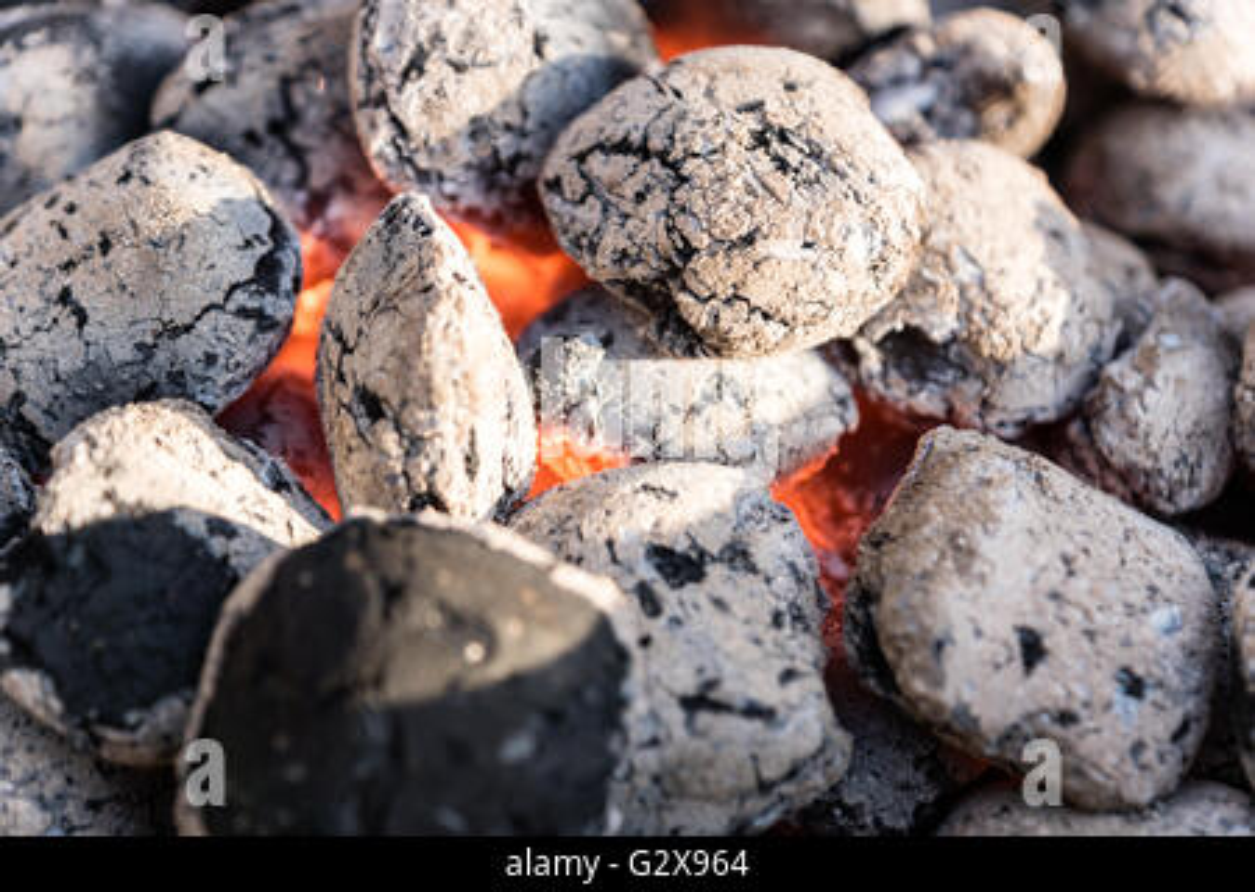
### depth of the gray charcoal piece located at (x=419, y=687)
Tell me briefly.
The gray charcoal piece located at (x=419, y=687) sits about 0.200 m away.

